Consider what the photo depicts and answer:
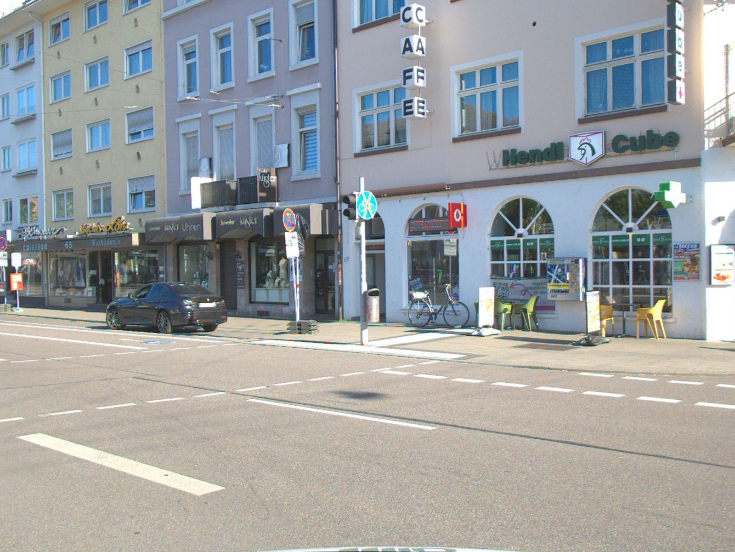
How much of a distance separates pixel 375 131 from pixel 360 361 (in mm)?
12030

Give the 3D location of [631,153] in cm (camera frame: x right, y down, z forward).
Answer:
(634, -279, 1786)

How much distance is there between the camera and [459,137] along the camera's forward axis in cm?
2111

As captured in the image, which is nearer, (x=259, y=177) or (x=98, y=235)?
(x=259, y=177)

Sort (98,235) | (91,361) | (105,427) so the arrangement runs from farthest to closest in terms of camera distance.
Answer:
(98,235)
(91,361)
(105,427)

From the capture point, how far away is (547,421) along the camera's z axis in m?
7.56

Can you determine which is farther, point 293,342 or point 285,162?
point 285,162

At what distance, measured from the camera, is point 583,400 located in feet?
29.0

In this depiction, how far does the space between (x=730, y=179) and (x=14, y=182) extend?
120ft

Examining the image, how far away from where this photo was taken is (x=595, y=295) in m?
16.3

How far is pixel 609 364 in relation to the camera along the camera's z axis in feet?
40.4

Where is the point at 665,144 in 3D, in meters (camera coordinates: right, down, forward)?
(6.95, -2.92, 17.35)

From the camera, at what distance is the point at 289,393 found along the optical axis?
9.52 metres

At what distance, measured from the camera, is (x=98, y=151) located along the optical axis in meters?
34.4

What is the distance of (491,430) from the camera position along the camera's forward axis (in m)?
7.12

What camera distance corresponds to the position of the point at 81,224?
117 ft

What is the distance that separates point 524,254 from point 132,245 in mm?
19448

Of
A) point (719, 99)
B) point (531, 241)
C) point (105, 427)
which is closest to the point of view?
point (105, 427)

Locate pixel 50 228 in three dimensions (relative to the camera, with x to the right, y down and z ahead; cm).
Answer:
(-1489, -213, 3462)

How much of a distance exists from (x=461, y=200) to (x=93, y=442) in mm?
15441

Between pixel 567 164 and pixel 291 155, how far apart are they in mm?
10416

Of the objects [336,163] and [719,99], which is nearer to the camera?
[719,99]

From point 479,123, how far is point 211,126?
12275 millimetres
